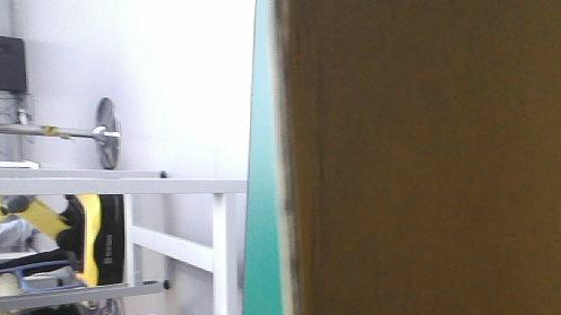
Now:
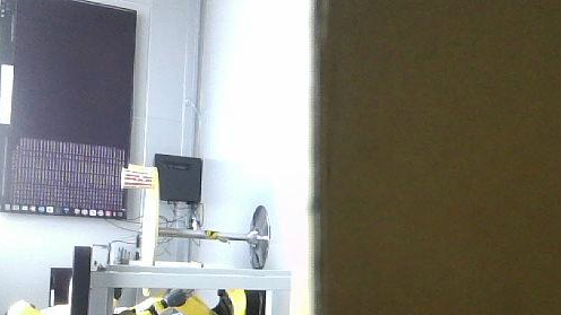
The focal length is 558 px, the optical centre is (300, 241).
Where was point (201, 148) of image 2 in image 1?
[22, 26]
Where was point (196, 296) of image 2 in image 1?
[39, 200]
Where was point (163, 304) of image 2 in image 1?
[2, 210]
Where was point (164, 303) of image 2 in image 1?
[3, 209]
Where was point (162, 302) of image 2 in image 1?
[0, 208]
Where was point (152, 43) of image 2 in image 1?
out of view
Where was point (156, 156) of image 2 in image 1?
out of view
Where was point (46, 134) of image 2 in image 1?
out of view
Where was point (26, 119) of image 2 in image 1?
out of view
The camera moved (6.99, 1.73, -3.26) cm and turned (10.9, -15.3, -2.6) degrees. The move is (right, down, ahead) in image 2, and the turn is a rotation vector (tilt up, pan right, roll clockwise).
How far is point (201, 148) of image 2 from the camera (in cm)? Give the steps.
Same point in image 1: (22, 26)
Lens distortion: small
With the camera's turn undone = (22, 26) rotated by (-10.9, 15.3, 2.6) degrees = (205, 146)
Disparity in x = 205 - 201 = 4 px, too small to triangulate
Estimated depth ≈ 542.6 cm
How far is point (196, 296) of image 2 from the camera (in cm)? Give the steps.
Same point in image 1: (39, 200)
Lens distortion: small
With the camera's turn undone = (39, 200) rotated by (-10.9, 15.3, 2.6) degrees = (203, 298)
Disparity in x = 203 - 196 = 7 px, too small to triangulate
Estimated depth ≈ 357.8 cm
